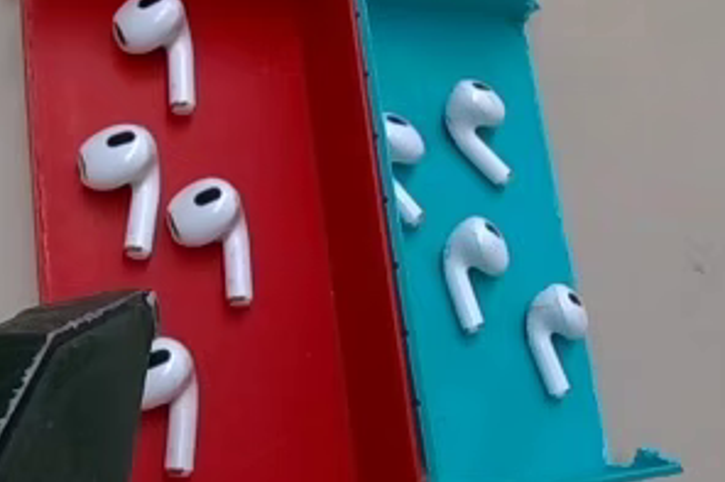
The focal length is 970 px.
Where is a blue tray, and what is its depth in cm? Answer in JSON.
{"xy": [442, 3], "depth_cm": 26.7}
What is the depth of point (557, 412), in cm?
25.0
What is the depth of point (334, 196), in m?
0.234
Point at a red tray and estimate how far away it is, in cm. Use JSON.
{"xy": [304, 456], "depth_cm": 21.9}
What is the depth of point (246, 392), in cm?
21.8
